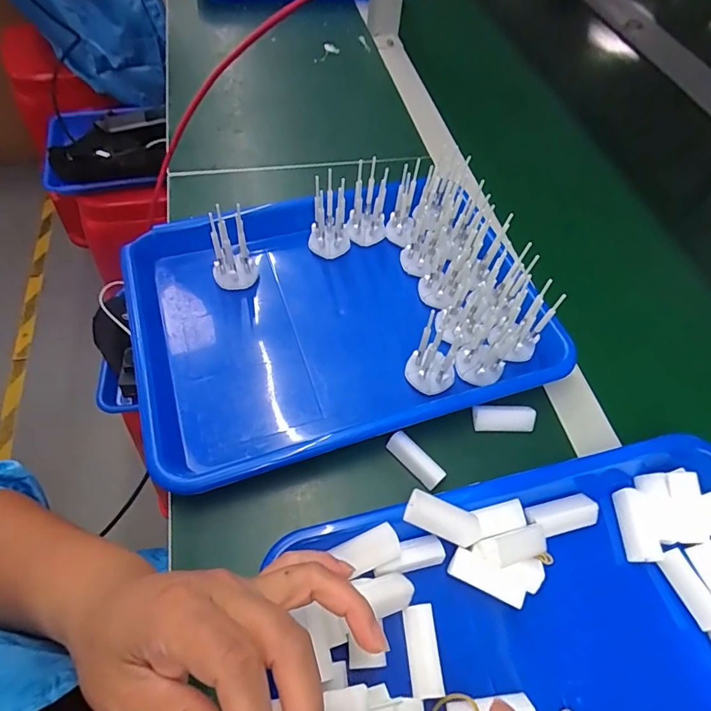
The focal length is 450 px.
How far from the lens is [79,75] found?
941 millimetres

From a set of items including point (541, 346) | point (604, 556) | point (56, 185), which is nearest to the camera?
point (604, 556)

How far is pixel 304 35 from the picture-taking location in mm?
654

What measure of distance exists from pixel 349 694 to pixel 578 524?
0.199m

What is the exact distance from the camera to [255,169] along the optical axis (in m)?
0.495

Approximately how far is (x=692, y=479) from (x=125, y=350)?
0.692 m

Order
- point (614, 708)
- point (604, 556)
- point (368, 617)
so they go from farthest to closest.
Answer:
point (604, 556)
point (614, 708)
point (368, 617)

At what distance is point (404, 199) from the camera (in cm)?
41.8

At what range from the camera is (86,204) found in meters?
0.815

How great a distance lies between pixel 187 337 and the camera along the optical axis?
0.384 m

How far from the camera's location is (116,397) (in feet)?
2.222

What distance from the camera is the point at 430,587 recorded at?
291 millimetres

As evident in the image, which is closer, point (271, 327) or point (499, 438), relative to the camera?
point (499, 438)

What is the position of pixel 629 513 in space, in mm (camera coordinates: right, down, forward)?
(187, 108, 310)

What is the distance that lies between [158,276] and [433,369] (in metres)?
0.257

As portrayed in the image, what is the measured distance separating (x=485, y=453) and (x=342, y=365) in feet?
0.436

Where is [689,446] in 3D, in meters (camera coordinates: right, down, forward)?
(0.237, 0.065, 0.323)

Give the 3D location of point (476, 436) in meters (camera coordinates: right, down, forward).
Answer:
(0.094, 0.063, 0.353)

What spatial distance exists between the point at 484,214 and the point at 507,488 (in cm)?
22.7

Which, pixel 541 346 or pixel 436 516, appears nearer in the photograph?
pixel 436 516

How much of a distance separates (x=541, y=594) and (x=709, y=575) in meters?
0.109

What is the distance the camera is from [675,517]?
0.311 metres

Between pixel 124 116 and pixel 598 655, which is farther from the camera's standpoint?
pixel 124 116
